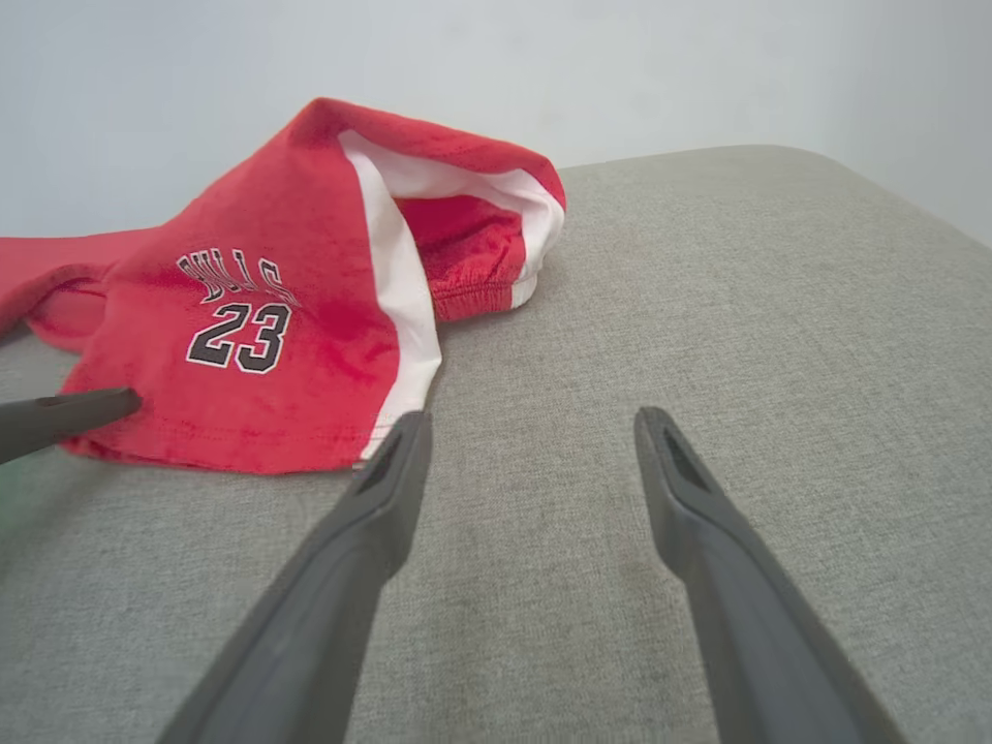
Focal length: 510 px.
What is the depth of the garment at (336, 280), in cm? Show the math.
Physical span ~ 22.4 cm
Edge pixels: (65, 384), (562, 194)
Span in the image = sqrt((562 - 65)**2 + (384 - 194)**2) = 532 px
Distance from the camera = focal length * physical span / span in the image = 510 * 22.4 / 532 = 21.5 cm
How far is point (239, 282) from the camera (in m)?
0.210
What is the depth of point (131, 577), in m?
0.161
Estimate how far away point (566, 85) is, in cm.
51.6
